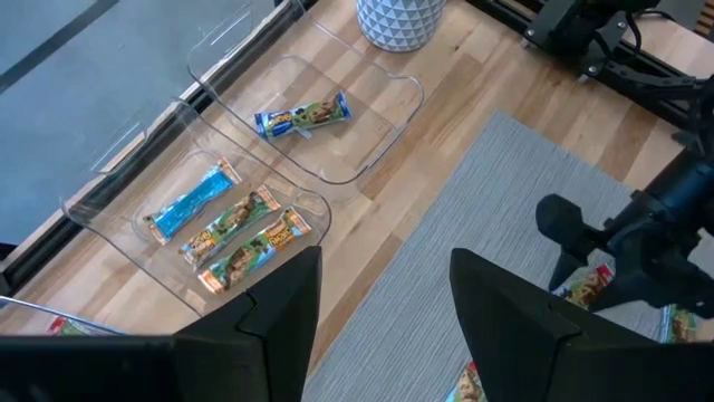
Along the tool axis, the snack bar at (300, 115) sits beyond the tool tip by 16 in.
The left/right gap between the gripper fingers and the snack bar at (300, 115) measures 4 in left.
